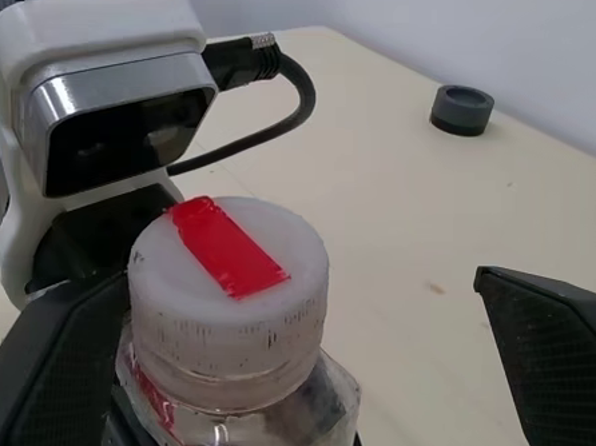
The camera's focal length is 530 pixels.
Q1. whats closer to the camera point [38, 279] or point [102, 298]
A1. point [102, 298]

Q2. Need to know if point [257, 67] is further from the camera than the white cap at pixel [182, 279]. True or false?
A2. true

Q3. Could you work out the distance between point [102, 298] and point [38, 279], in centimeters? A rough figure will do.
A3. ~10 cm

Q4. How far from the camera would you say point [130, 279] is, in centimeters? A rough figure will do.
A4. ~10 cm

